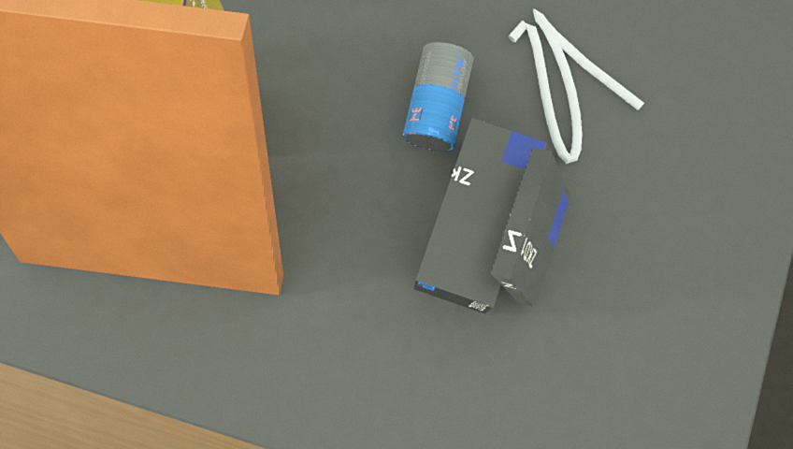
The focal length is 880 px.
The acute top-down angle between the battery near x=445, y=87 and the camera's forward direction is 11 deg.
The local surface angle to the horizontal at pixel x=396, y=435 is 0 deg.
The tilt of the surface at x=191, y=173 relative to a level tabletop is 70 deg.
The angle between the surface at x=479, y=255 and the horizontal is 0 deg.
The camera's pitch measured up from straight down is 10 deg.
